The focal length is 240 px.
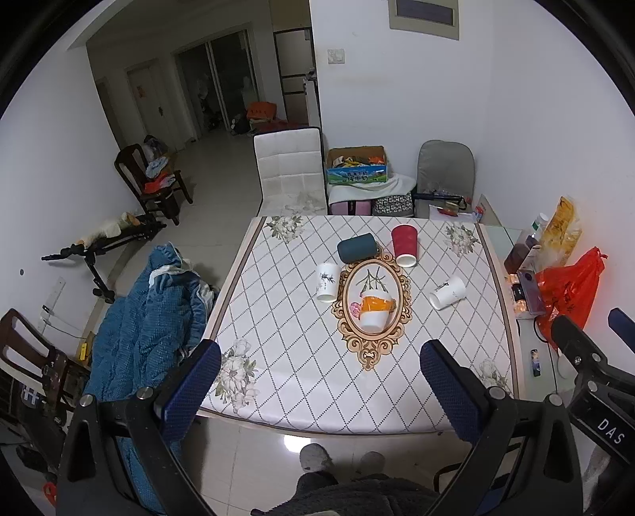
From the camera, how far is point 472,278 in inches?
25.39

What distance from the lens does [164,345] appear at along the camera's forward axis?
2.860 feet

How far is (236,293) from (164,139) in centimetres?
452.3

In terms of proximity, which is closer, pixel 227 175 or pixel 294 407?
pixel 294 407

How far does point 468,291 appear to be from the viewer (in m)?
0.619

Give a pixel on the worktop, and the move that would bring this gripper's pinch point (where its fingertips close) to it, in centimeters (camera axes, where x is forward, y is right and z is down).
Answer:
(302, 381), offset (38.6, -3.7, 22.3)

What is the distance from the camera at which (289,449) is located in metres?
0.946

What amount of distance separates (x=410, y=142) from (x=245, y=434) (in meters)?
1.877

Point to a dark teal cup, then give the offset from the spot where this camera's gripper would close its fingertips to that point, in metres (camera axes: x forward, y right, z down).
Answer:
(356, 247), offset (0.556, 0.108, -0.097)

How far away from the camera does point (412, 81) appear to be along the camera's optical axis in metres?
0.952

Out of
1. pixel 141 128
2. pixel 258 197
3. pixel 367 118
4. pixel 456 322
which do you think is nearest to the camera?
pixel 456 322

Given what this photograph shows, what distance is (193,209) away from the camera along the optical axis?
7.563 ft

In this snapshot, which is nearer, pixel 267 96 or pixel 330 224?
pixel 330 224

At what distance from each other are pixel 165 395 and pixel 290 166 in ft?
4.769

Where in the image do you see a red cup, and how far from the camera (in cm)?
[405, 244], 67.0 cm

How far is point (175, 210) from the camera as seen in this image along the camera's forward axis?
86.02 inches

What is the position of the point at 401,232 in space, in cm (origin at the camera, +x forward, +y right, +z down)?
(69.1, 24.7, -11.1)

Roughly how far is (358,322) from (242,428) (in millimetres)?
950

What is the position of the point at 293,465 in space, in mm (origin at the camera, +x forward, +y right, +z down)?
(889, -123, 948)

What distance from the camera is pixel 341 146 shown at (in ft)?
4.484
